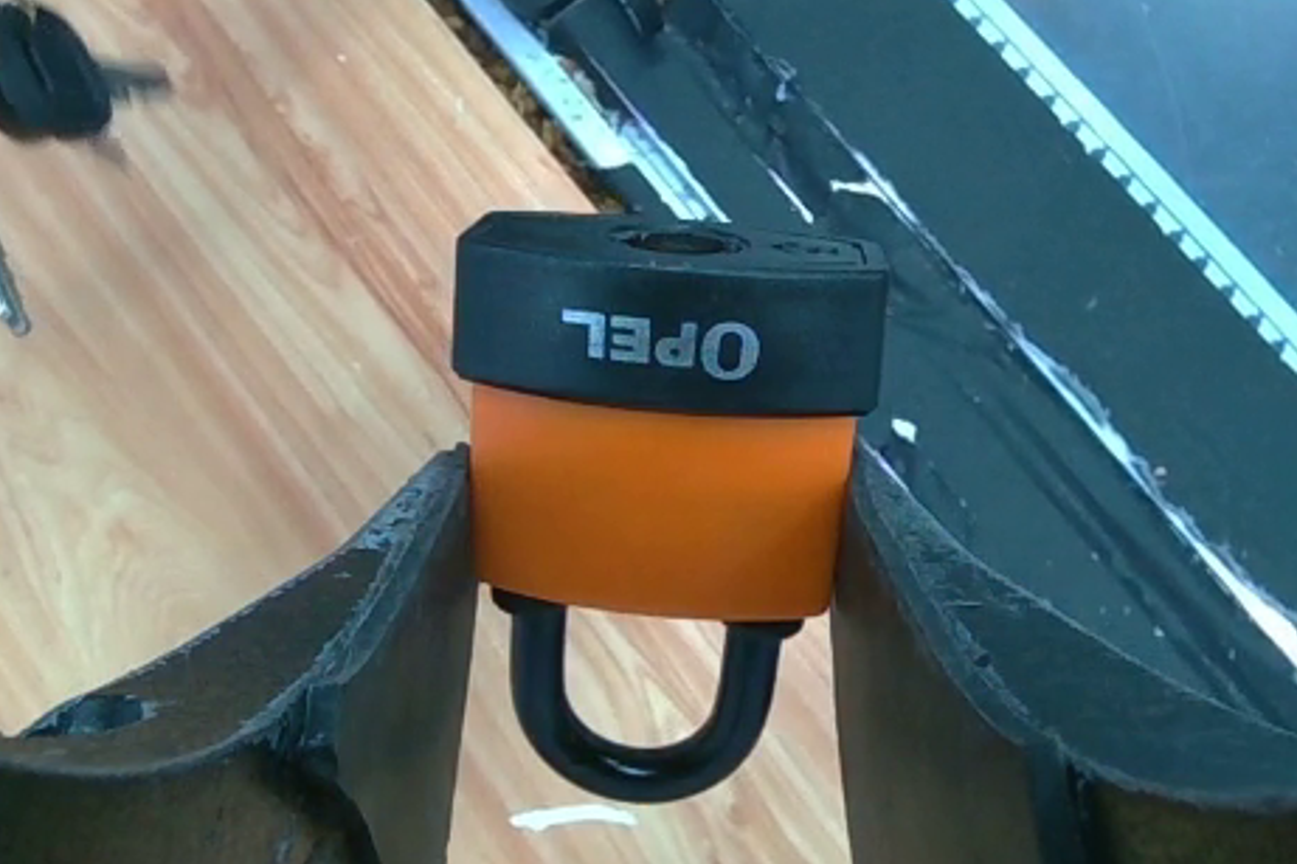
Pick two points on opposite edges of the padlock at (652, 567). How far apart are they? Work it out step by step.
Physical size ≈ 6.9 cm
Endpoints: (636, 801), (676, 223)
Apparent size = √((676 − 636)² + (801 − 223)²) = 579 px
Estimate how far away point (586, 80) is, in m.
0.385
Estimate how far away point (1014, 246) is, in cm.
35.5
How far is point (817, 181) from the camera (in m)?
0.366
